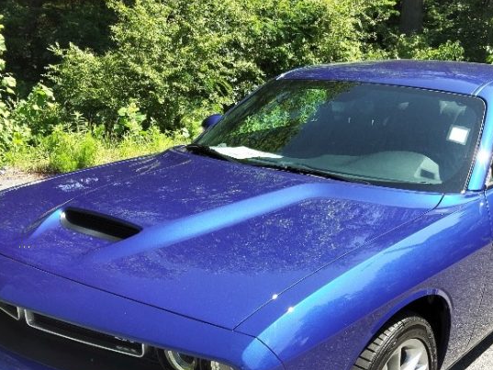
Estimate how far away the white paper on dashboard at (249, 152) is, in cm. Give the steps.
Opposite edges: (210, 147), (282, 156)
True span ≈ 36.3 cm
Apparent span = √((282 - 210)² + (156 - 147)²) = 73 px
Focal length ≈ 700 px
Depth = focal length × true span / apparent span = 700 × 36.3 / 73 = 348.1 cm
